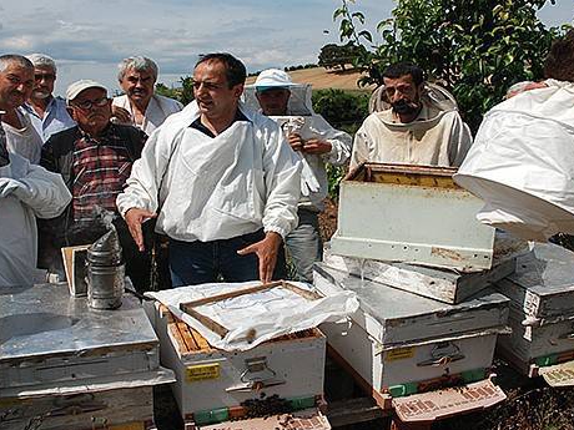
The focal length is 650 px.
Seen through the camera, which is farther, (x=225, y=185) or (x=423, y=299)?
(x=225, y=185)

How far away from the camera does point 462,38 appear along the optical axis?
210 inches

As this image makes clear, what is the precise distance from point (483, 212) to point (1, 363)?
1737 millimetres

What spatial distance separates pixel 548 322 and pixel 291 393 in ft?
4.32

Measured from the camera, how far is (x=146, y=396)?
8.01ft

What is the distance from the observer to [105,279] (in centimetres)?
264

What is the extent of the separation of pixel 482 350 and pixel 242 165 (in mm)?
1555

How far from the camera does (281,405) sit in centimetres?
268

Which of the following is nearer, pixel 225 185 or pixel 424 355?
pixel 424 355

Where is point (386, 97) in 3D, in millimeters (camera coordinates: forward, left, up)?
(4276, -659, 779)

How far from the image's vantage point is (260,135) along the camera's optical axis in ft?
11.8

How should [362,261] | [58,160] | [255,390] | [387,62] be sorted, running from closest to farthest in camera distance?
1. [255,390]
2. [362,261]
3. [58,160]
4. [387,62]

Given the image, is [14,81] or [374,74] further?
[374,74]

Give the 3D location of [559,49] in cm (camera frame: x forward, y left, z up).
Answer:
(230, -99, 60)

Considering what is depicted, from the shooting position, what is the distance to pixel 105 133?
3975mm

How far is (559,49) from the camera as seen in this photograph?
230 centimetres

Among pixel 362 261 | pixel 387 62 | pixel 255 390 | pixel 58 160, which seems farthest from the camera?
pixel 387 62

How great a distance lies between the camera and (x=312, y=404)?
9.03 feet

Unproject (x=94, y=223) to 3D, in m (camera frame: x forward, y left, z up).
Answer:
(3.75, 1.10, -0.05)

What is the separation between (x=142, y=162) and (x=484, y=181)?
6.60 feet

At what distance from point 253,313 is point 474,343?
3.52 feet

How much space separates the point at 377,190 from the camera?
290 cm

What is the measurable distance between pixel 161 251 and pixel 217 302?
185 cm
